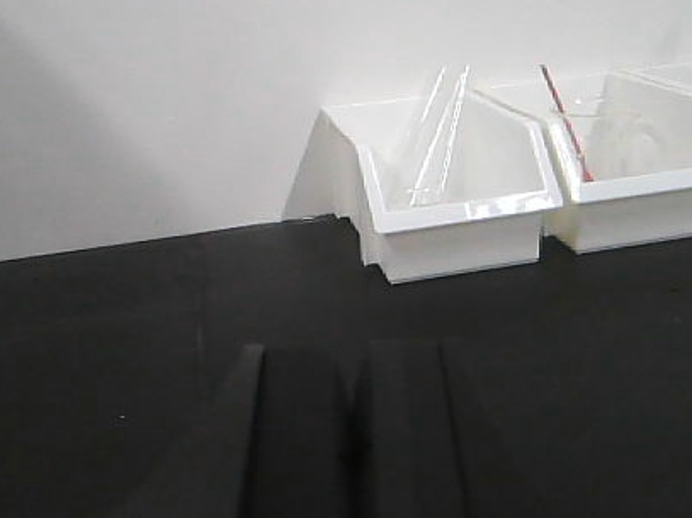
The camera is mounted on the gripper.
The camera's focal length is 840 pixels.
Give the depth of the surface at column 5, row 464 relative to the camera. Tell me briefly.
Roughly 48.1cm from the viewpoint.

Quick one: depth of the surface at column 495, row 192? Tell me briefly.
That's 73.5cm.

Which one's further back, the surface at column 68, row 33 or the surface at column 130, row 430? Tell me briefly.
The surface at column 68, row 33 is farther.

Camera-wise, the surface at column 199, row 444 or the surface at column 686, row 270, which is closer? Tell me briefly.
The surface at column 199, row 444 is the nearer one.

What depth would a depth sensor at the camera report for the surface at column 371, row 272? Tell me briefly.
Its depth is about 69.7cm.

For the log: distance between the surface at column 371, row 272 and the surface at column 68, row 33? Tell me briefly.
Roughly 35.0cm.

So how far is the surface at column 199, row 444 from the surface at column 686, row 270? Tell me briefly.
61.5cm or so.

